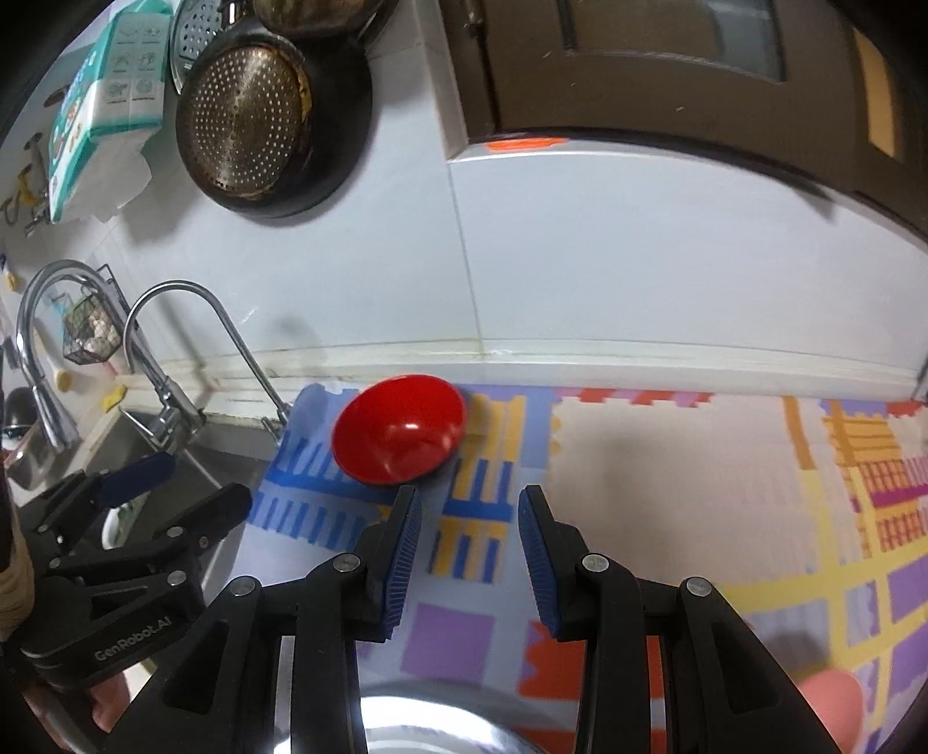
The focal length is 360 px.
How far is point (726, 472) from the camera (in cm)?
27.0
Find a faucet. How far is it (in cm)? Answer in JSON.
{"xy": [169, 417], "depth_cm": 41.9}
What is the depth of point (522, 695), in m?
0.183
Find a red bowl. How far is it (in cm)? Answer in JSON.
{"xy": [401, 428], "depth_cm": 34.7}
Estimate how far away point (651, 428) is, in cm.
31.8
